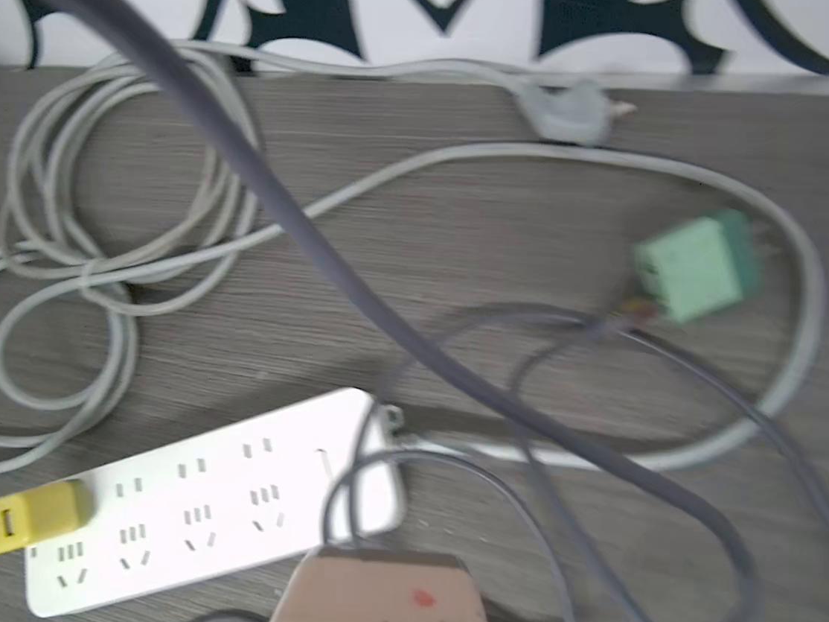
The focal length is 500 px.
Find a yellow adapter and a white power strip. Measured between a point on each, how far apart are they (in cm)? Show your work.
Yellow adapter: at (47, 512), depth ≈ 26.3 cm
White power strip: at (211, 505), depth ≈ 28.2 cm
Difference across the image ≈ 8.0 cm
Depth difference = 28.2 − 26.3 = 1.9 cm
Straight-line distance = √(difference across the image² + depth difference²) = √(8.0² + 1.9²) = 8.2 cm
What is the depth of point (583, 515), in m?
0.27
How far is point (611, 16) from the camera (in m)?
0.31
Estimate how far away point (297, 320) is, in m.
0.33
